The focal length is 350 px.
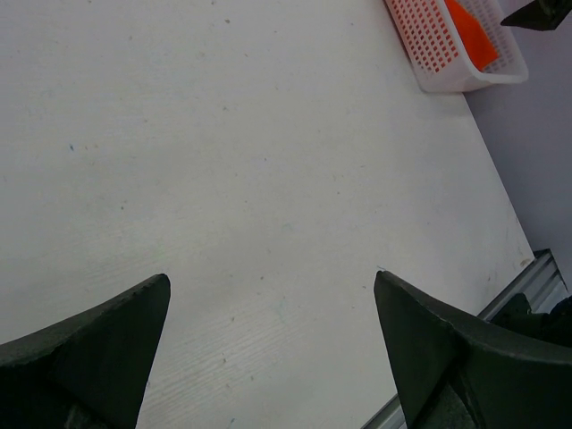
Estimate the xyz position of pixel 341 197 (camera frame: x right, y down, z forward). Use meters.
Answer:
(0.064, -0.026, 0.444)

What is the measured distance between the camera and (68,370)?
78 millimetres

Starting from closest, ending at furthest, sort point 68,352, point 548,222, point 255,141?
point 68,352 < point 255,141 < point 548,222

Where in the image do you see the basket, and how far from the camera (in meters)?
[440,55], 0.567 meters

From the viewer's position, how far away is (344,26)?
55.6 centimetres

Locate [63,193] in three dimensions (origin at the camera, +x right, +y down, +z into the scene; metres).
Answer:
(-0.181, -0.019, 0.274)

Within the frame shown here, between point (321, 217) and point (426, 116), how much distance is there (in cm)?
34.2

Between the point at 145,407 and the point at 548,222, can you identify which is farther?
the point at 548,222

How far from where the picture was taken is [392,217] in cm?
48.8

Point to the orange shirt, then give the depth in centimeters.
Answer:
(471, 37), 70.1 centimeters

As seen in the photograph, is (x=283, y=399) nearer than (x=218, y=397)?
No

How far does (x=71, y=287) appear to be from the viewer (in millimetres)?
259

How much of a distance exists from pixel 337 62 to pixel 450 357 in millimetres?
513

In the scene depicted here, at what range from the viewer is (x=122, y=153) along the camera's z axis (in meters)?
0.308

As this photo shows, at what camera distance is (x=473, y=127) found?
0.713 meters

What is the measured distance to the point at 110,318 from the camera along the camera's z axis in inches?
3.82

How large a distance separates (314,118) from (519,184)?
0.554 m

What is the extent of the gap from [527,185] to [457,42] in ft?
1.258

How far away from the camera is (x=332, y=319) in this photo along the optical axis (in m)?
0.384
